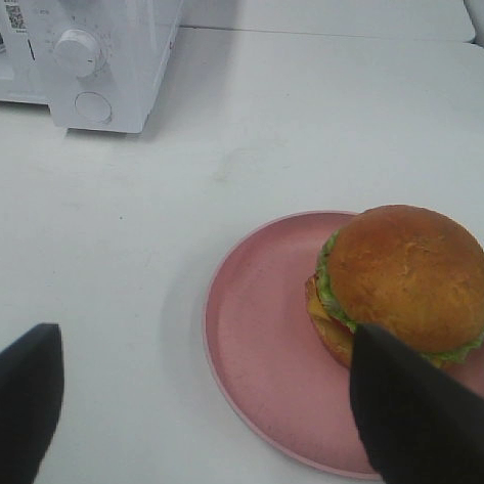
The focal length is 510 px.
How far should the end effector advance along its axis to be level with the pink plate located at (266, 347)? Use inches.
8.7 inches
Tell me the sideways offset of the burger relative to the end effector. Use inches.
Right: 4.9 inches
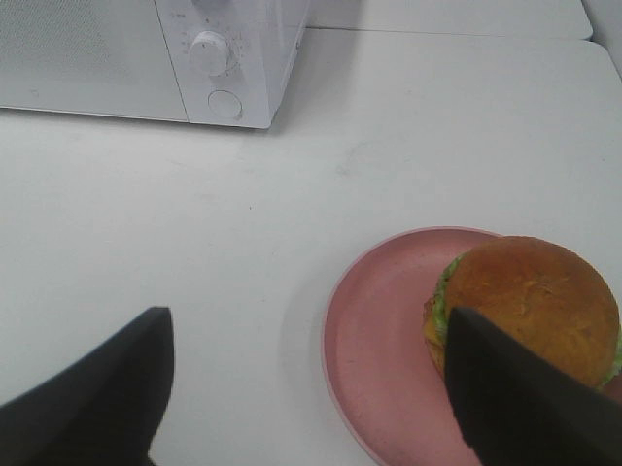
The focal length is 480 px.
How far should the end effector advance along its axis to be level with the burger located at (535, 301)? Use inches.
5.8 inches
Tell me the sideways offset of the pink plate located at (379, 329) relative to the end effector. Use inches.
Right: 2.3 inches
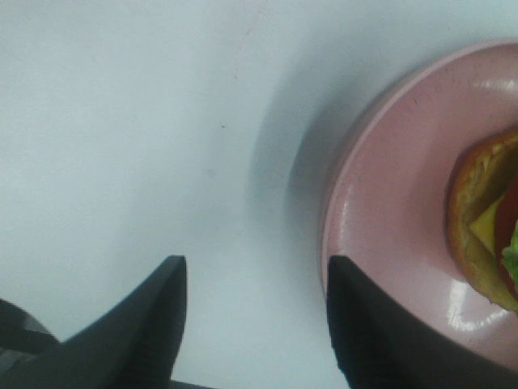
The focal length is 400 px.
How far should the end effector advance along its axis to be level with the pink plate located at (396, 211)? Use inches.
4.2 inches
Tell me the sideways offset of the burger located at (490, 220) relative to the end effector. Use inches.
Right: 4.5 inches
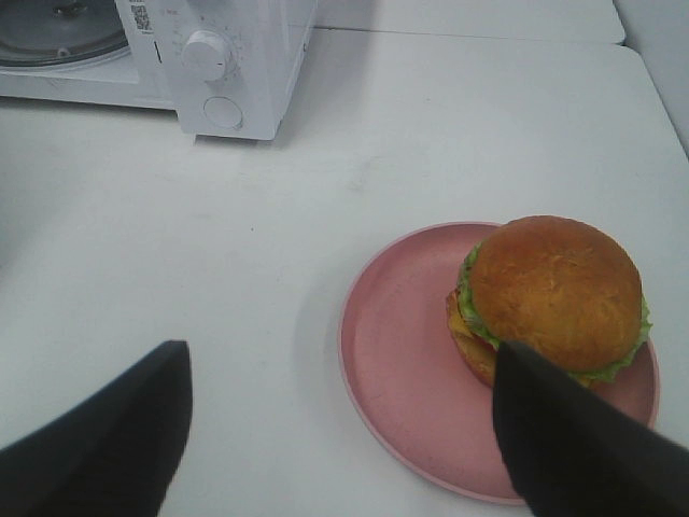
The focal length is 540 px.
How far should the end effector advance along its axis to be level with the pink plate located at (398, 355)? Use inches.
8.9 inches
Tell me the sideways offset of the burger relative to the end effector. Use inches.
Right: 4.8 inches
